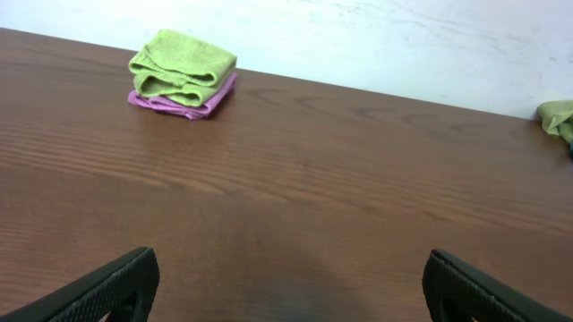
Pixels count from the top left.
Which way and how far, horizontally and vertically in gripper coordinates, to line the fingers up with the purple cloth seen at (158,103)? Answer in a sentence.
Move the gripper 18.4 centimeters to the left and 3.4 centimeters down.
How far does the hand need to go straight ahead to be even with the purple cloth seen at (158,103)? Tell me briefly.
Around 32.9 centimeters forward.
